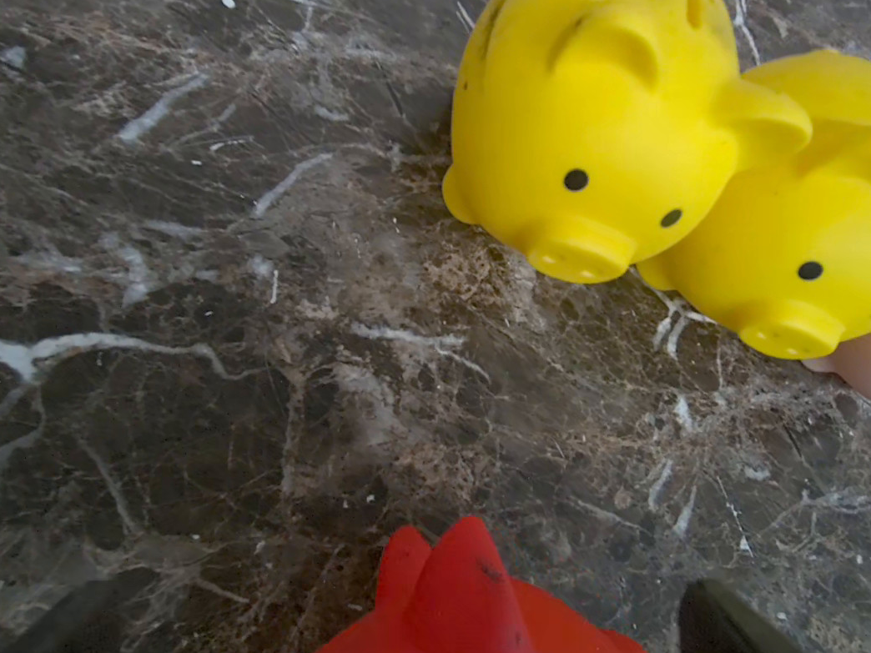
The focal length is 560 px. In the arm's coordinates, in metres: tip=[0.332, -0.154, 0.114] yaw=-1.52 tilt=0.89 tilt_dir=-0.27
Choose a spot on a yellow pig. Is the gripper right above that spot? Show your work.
Yellow pig: pixel (828, 239)
Spot straight below the gripper: (285, 568)
Error right in the image ≈ 0.166 m
Error up in the image ≈ 0.100 m
Image right, in the arm's axes = (cos(yaw), sin(yaw)) = (cos(-1.52), sin(-1.52)) = (0.051, -0.999)
Image up, in the arm's axes = (-sin(yaw), cos(yaw)) = (0.999, 0.051)
Move = error right × image right + error up × image up = 0.166 × (0.051, -0.999) + 0.100 × (0.999, 0.051) = (0.108, -0.161) m
Target = tip + move = (0.332, -0.154) + (0.108, -0.161) = (0.440, -0.315) m
Length of the move = √(0.108² + (-0.161)²) = 0.194 m
Lined up (within 0.02 m)? 0.194 ≥ 0.02, so no
